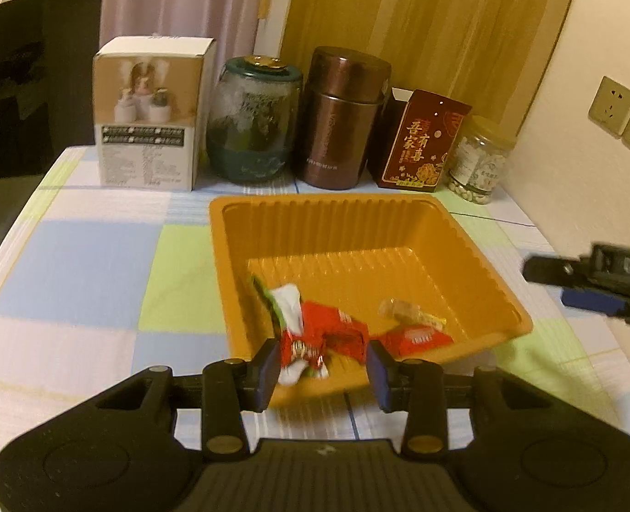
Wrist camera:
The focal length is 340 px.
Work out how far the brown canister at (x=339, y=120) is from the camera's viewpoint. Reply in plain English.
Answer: In this image, the depth of the brown canister at (x=339, y=120) is roughly 43.5 cm.
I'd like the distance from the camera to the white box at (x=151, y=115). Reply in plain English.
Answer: The white box at (x=151, y=115) appears at a camera distance of 34.7 cm.
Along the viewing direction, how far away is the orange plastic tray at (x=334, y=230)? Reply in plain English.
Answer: From where the picture was taken, the orange plastic tray at (x=334, y=230) is about 38.5 cm away.
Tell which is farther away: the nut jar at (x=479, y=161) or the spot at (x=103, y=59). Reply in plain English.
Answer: Seen from the camera, of the nut jar at (x=479, y=161) and the spot at (x=103, y=59) the further one is the nut jar at (x=479, y=161).
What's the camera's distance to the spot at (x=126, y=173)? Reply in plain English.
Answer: The z-distance from the camera to the spot at (x=126, y=173) is 39.2 cm.
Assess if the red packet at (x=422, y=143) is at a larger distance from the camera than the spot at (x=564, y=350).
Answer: Yes.
